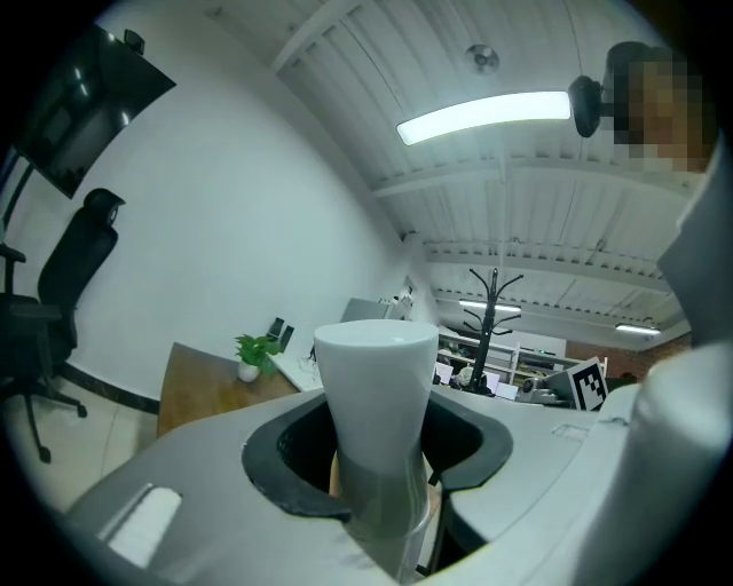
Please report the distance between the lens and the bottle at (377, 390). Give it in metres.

Maybe 0.058 metres.

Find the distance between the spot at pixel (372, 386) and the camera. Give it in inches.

I'd say 2.3 inches.

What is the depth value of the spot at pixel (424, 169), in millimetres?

1458 millimetres from the camera.

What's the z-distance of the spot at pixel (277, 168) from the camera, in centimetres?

Depth: 100.4 centimetres.

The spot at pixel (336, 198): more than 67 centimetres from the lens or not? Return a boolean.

True

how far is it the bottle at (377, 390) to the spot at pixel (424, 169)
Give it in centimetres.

Estimated: 196.1 centimetres.

